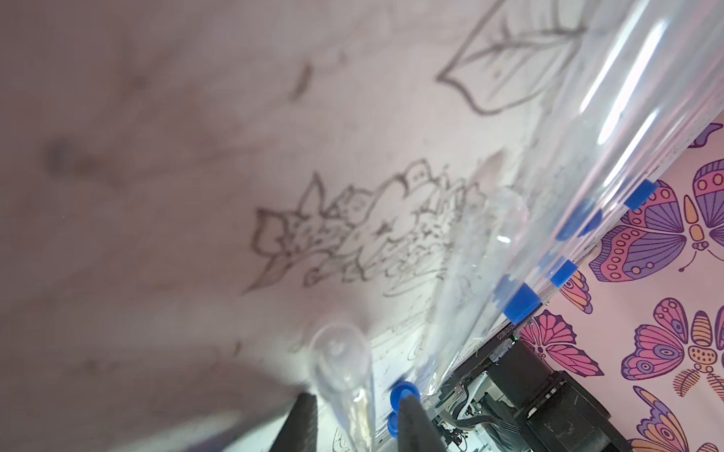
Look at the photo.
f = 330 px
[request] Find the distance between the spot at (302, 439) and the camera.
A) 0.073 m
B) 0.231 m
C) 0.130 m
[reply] A
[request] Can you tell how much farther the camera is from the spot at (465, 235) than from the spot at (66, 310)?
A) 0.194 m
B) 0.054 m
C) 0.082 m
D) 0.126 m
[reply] B
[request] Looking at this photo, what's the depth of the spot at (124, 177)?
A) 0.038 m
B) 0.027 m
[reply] B
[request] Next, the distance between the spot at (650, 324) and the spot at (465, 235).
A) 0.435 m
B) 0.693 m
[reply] B
